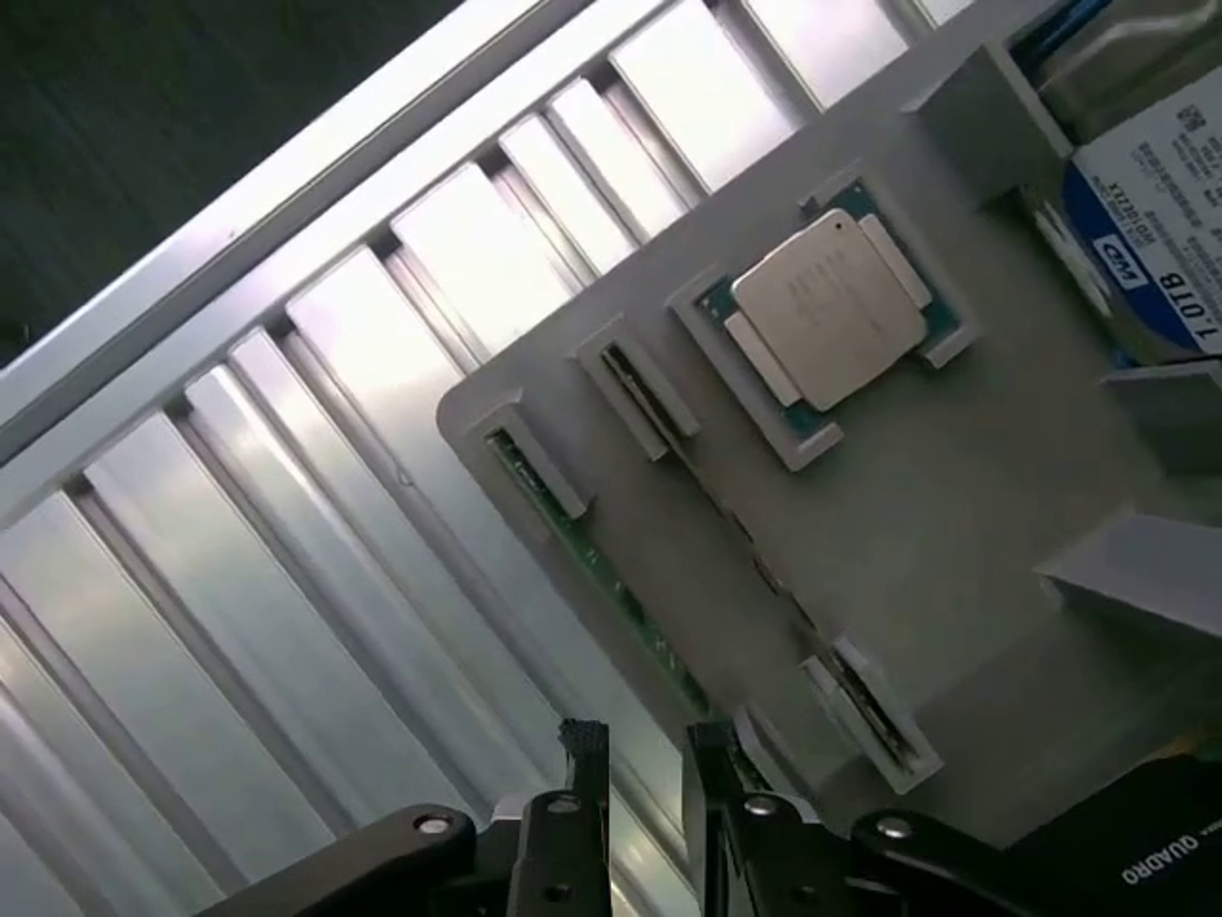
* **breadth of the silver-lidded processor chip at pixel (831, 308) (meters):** 0.038
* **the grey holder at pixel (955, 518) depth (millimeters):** 215
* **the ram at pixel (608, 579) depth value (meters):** 0.202
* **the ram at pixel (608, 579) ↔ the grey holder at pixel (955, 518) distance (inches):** 4.0
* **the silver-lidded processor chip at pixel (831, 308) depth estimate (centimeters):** 19.8
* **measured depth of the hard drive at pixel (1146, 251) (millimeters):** 174
